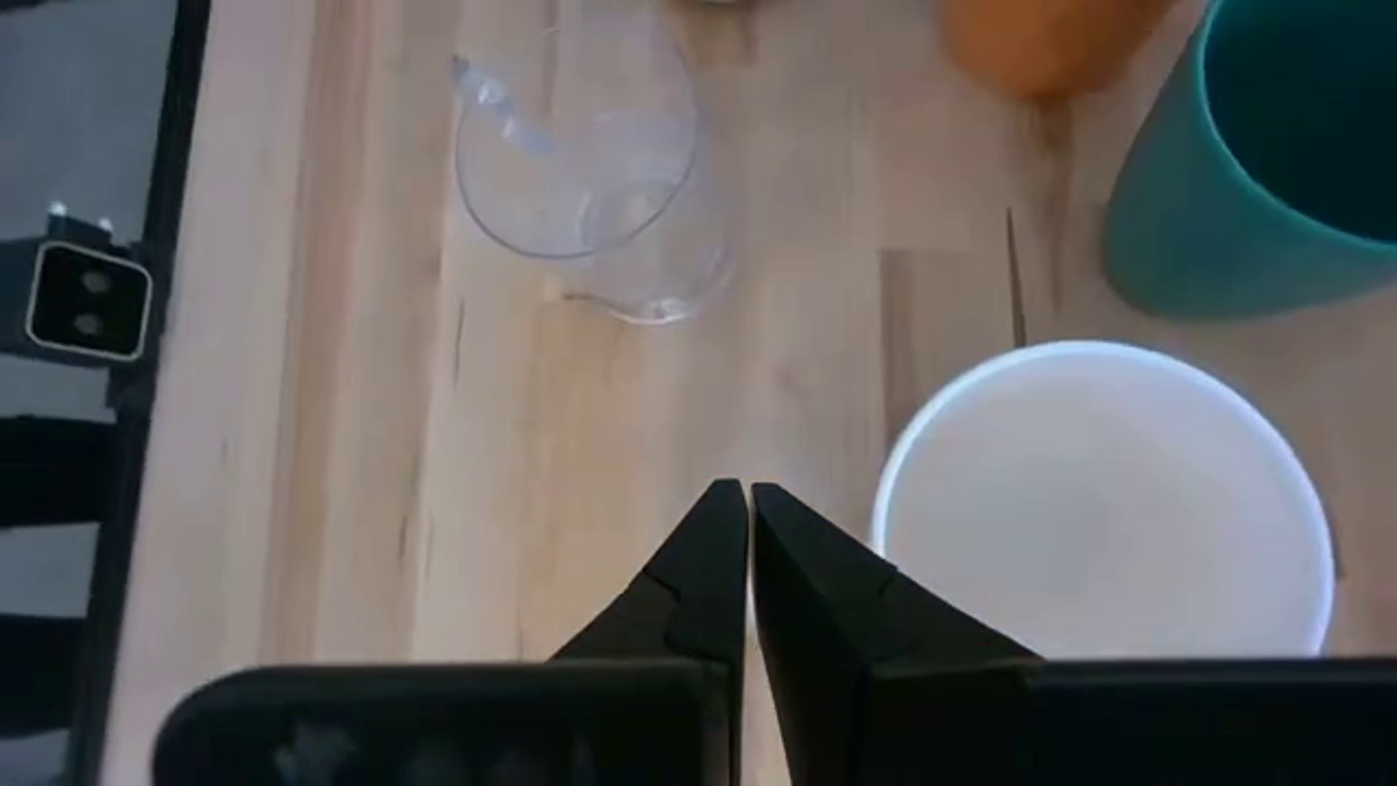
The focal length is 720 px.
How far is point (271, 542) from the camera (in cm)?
29.6
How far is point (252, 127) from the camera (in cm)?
33.3
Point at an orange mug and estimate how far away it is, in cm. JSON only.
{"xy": [1040, 46], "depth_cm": 22.2}
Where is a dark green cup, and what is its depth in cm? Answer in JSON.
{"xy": [1254, 204], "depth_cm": 14.3}
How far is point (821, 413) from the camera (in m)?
0.26
